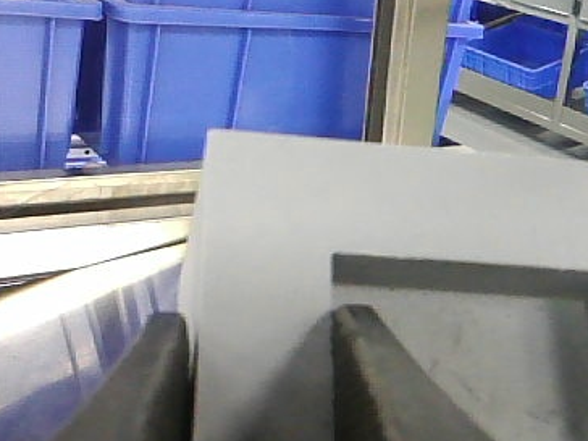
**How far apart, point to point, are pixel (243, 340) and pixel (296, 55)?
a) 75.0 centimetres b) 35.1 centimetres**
a

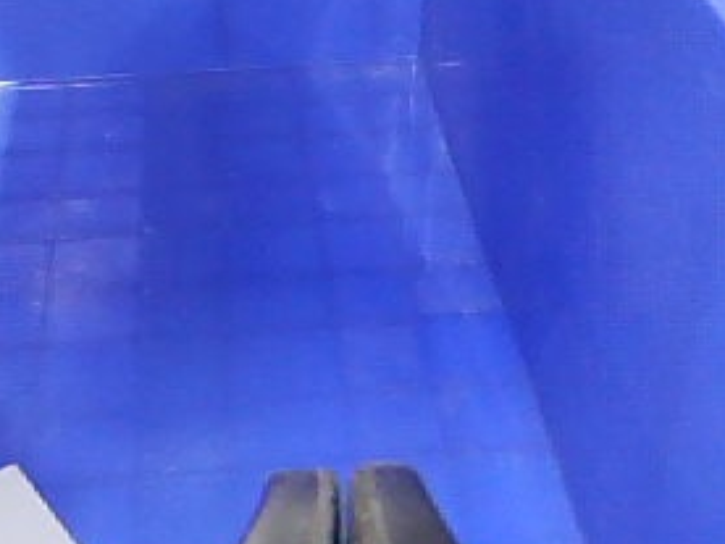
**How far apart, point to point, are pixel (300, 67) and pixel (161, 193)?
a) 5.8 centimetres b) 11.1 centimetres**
b

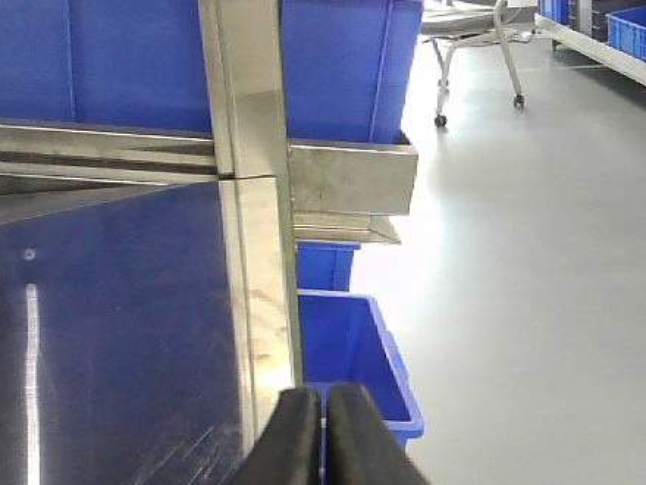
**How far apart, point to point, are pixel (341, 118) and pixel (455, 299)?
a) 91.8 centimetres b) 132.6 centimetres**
b

